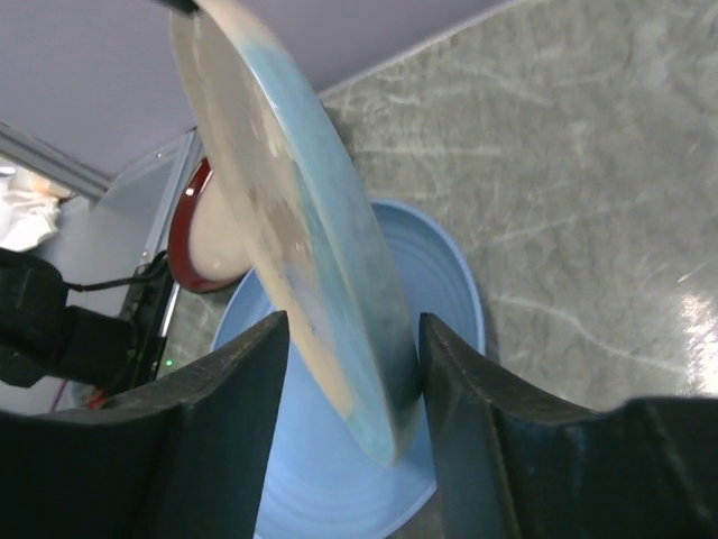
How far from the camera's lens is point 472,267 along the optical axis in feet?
0.82

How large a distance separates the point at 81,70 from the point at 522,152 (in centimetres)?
49.6

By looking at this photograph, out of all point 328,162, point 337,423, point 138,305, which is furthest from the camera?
point 138,305

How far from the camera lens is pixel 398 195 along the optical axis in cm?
30.6

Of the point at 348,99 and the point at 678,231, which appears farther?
the point at 348,99

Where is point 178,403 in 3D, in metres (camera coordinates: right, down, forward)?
(-0.031, 0.022, 0.072)

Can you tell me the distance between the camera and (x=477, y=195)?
26.8 centimetres

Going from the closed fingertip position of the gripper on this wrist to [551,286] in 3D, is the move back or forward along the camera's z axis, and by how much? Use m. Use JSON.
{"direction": "forward", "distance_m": 0.070}

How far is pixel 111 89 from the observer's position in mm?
511

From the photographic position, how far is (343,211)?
10.8 cm

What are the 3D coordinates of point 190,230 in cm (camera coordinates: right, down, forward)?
(-17.6, -3.6, 43.6)

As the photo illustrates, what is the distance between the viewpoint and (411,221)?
0.862 ft

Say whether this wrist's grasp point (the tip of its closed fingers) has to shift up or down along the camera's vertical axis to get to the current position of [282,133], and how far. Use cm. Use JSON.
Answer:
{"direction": "up", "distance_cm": 5.0}

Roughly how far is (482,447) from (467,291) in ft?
0.53

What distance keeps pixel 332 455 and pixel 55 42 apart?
50.7cm

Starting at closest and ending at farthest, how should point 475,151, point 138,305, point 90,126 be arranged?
1. point 475,151
2. point 138,305
3. point 90,126

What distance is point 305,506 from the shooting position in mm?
236

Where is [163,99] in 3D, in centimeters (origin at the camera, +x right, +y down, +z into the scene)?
(-24.2, -19.9, 51.9)

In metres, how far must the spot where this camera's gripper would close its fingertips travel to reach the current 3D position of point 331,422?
0.13

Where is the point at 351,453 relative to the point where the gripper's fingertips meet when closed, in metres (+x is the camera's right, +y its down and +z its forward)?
(-0.003, 0.083, 0.091)

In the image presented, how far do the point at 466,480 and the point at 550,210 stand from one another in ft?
0.63

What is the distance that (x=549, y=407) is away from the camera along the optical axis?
7.2 centimetres

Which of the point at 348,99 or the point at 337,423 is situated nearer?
the point at 337,423

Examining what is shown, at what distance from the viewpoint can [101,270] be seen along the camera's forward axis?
1.800 ft

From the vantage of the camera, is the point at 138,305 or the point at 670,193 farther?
the point at 138,305

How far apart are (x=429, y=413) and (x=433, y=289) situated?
5.26 inches

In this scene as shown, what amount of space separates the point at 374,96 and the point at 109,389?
13.63 inches
